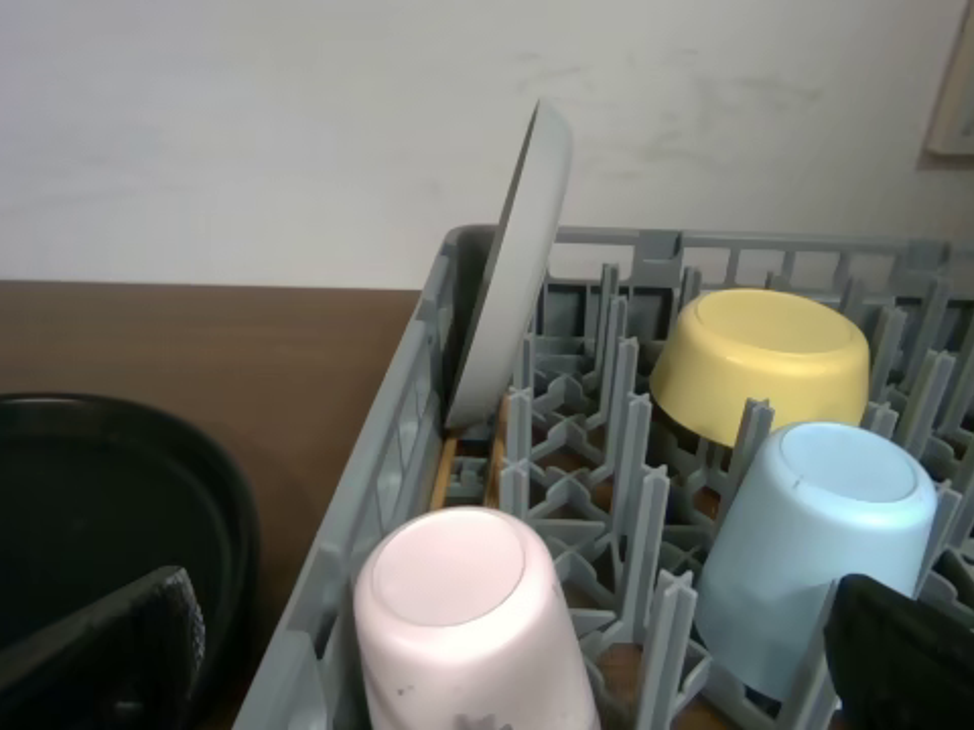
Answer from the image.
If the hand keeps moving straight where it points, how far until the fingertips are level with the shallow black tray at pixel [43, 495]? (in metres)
0.229
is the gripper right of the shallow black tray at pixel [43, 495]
Yes.
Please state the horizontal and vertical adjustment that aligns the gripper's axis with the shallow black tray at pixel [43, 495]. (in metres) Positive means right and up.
-0.264, -0.150
